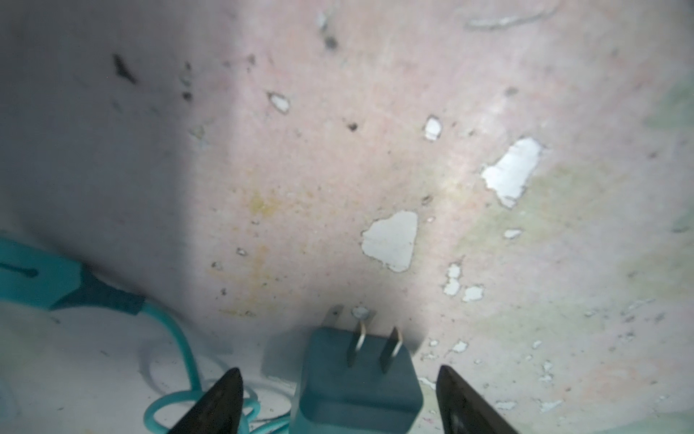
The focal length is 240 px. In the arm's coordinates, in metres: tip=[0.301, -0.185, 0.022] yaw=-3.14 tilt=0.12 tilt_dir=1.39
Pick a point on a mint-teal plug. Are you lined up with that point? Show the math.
Mint-teal plug: pixel (356, 387)
Spot straight below the gripper: (339, 350)
Error right in the picture ≈ 0.006 m
Error up in the picture ≈ 0.014 m (as if seen from straight overhead; perspective puts the point's pixel below the landing spot)
Picture right, in the arm's axes = (cos(yaw), sin(yaw)) = (cos(-3.14), sin(-3.14)) = (-1.000, -0.002)
Picture up, in the arm's axes = (-sin(yaw), cos(yaw)) = (0.002, -1.000)
Move = error right * picture right + error up * picture up = 0.006 * (-1.000, -0.002) + 0.014 * (0.002, -1.000) = (-0.006, -0.014) m
Goal = tip + move = (0.301, -0.185) + (-0.006, -0.014) = (0.295, -0.199) m
Length of the move = sqrt((-0.006)^2 + (-0.014)^2) = 0.015 m
Lined up (within 0.02 m)? 0.015 < 0.02, so yes
